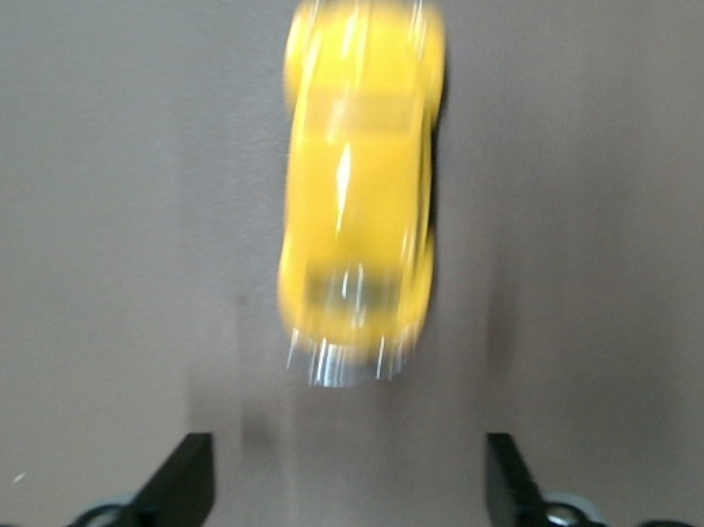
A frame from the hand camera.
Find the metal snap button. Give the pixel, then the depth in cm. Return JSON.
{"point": null, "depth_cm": null}

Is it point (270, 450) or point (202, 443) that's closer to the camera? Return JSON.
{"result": "point (202, 443)"}

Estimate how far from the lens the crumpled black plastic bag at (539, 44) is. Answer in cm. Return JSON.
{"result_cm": null}

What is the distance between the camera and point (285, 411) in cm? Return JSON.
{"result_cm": 18.1}

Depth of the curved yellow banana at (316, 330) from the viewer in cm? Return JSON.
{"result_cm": null}

